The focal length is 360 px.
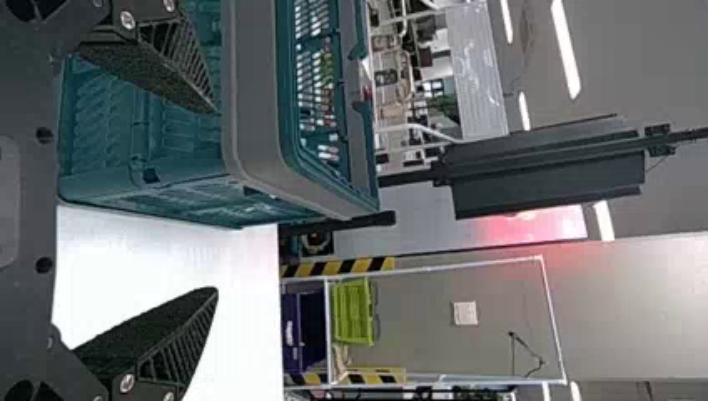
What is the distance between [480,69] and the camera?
5.352ft

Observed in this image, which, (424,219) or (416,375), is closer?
(416,375)

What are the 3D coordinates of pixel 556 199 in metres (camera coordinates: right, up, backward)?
(0.792, -0.003, -1.448)

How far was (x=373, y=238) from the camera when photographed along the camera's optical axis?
2.268 m

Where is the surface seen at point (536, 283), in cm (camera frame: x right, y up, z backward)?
(95.5, -45.4, -194.2)

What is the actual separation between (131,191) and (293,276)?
6.473 feet

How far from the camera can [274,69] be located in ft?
0.903

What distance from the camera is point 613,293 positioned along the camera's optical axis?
1851mm

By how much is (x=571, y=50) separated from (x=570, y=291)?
10.270 feet

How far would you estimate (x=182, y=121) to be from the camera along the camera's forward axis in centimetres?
31.0

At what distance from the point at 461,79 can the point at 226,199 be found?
1.492 metres

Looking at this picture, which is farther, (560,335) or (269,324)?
(560,335)

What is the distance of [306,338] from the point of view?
6.029 ft

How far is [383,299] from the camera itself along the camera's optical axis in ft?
7.099

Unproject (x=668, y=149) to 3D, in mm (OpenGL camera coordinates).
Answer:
(1090, 174, -1265)

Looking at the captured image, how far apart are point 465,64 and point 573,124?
53.2cm

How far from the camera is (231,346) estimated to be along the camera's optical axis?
567mm

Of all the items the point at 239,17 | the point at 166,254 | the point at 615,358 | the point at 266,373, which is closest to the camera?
the point at 239,17

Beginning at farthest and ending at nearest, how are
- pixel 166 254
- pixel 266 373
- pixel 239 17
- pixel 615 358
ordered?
pixel 615 358 → pixel 266 373 → pixel 166 254 → pixel 239 17

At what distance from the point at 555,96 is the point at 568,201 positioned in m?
3.383

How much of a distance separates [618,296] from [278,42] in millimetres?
2182

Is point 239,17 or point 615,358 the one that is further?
point 615,358

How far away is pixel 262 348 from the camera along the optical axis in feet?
2.131
